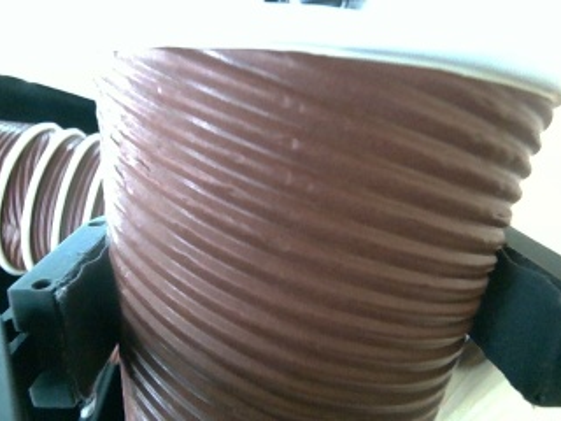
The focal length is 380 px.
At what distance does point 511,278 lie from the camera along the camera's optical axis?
7.6 cm

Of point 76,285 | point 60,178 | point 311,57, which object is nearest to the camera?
point 311,57

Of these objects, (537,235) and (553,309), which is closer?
(553,309)

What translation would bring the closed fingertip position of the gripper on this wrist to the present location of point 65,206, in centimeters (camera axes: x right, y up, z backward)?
(-10.7, 1.1, -6.7)

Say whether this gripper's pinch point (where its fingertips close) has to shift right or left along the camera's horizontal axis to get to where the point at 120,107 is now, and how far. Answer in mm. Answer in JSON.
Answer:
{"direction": "left", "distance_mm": 25}

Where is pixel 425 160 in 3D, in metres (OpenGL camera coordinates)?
(0.019, 0.006, -0.050)

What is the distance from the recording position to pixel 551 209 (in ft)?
0.664

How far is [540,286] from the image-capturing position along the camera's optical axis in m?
0.071

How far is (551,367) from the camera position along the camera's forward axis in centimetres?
7.0

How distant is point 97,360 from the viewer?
73 mm

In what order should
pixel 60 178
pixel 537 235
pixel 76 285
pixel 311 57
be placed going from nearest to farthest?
pixel 311 57 < pixel 76 285 < pixel 60 178 < pixel 537 235

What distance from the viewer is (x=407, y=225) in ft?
0.173

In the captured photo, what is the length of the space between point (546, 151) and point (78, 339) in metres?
0.238

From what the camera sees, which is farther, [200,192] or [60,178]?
[60,178]

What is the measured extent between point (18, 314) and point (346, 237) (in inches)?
2.18

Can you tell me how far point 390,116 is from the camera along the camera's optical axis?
47mm

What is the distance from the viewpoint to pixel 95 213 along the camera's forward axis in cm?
18.1

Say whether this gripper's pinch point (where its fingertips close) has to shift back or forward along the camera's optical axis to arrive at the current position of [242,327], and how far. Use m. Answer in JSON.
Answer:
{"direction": "back", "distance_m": 0.059}

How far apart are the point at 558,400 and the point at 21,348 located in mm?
94

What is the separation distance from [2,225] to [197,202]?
7.03 inches

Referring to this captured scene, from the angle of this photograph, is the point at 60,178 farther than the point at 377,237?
Yes

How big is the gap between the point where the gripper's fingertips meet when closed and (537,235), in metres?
0.163

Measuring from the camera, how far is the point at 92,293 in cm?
6.9

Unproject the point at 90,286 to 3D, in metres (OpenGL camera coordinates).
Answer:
(-0.036, -0.014, -0.069)

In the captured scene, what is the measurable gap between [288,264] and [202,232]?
0.041 feet

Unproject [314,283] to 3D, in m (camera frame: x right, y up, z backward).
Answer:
(0.005, -0.010, -0.052)

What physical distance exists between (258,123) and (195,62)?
11 mm
